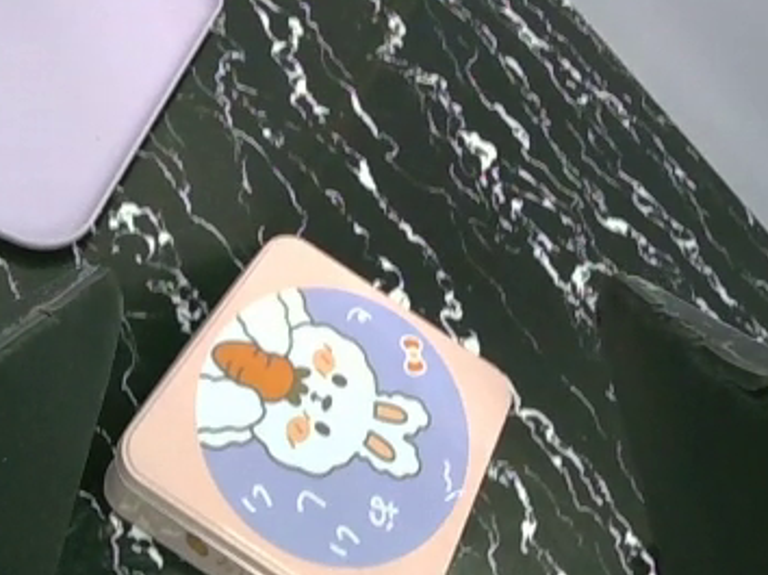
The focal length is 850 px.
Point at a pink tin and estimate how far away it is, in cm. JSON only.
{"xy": [306, 456], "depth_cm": 45.0}
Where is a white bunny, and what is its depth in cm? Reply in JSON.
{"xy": [287, 385], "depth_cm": 47.2}
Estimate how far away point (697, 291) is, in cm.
74.3
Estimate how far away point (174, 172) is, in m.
0.604
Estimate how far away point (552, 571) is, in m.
0.536
